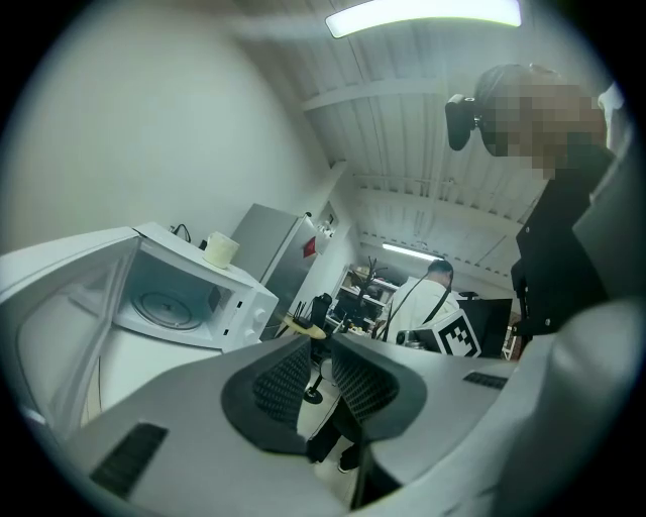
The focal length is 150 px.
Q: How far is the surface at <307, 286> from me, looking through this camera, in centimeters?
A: 221.2 cm
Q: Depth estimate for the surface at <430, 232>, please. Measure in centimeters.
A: 261.8 cm
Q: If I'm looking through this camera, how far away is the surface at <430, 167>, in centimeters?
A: 152.3 cm
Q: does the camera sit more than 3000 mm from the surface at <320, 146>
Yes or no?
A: no
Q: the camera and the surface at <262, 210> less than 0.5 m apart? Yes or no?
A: no
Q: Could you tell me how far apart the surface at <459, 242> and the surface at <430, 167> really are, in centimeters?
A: 173.3 cm
